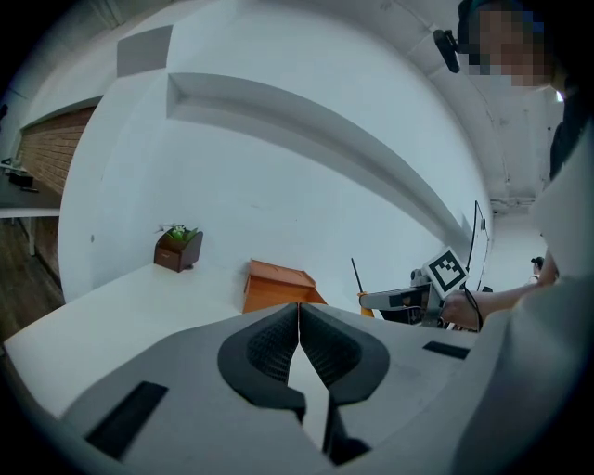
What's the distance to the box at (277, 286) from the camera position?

0.49 meters

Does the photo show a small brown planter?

yes

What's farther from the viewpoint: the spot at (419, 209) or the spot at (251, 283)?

the spot at (419, 209)

